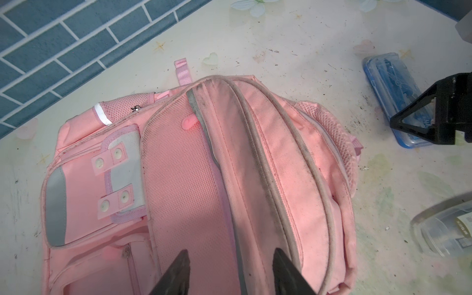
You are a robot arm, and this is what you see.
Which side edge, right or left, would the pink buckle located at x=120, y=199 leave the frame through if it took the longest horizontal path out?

right

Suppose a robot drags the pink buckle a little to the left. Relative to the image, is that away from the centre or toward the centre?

away from the centre

